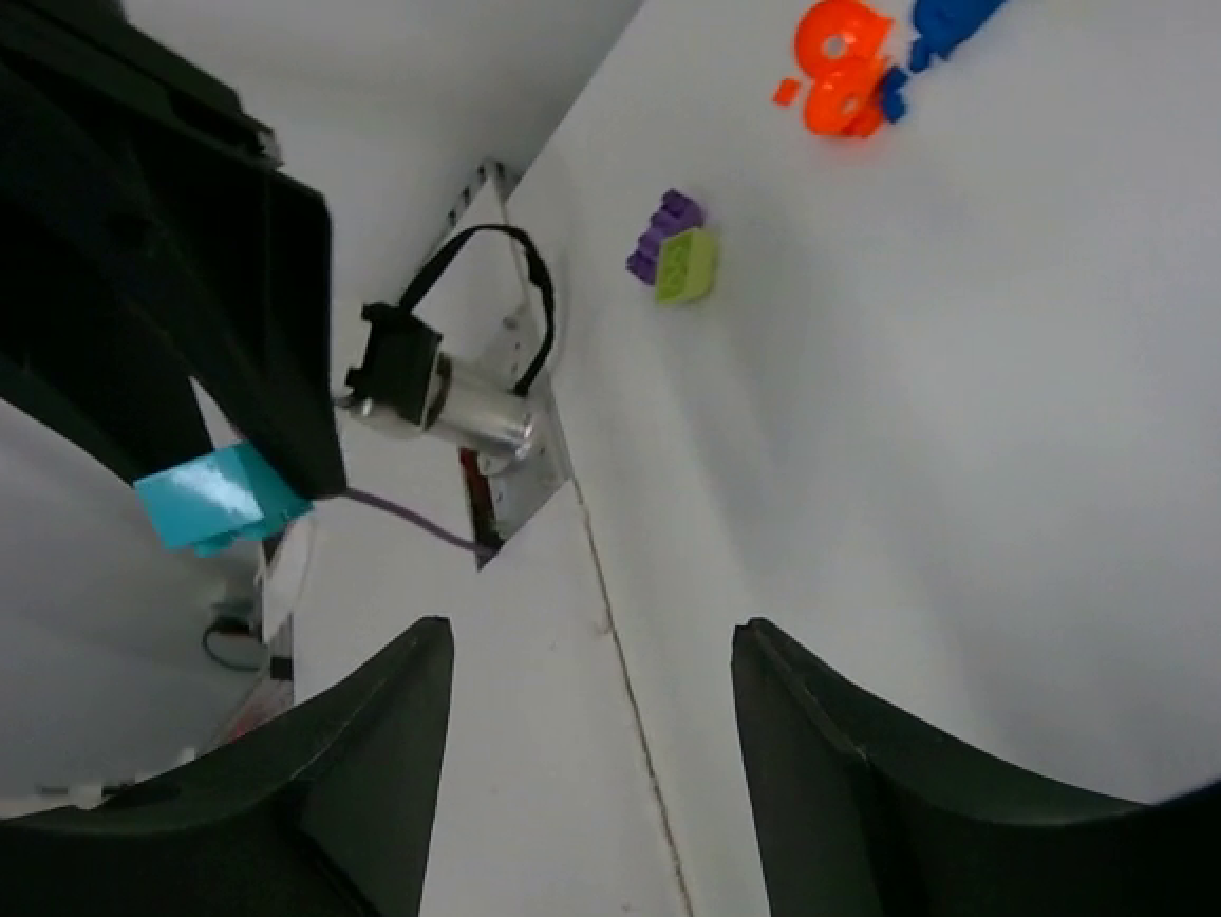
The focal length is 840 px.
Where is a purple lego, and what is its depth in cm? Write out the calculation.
Pixel: (679, 212)
Endpoints: (632, 271), (692, 199)
Apparent size = √((692 − 632)² + (271 − 199)²) = 94 px
True size ≈ 6.2 cm
Distance from the camera = focal length × true size ÷ apparent size = 840 × 6.2 ÷ 94 = 55.4 cm
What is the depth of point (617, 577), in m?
0.547
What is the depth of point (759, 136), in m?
0.538
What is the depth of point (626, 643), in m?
0.526
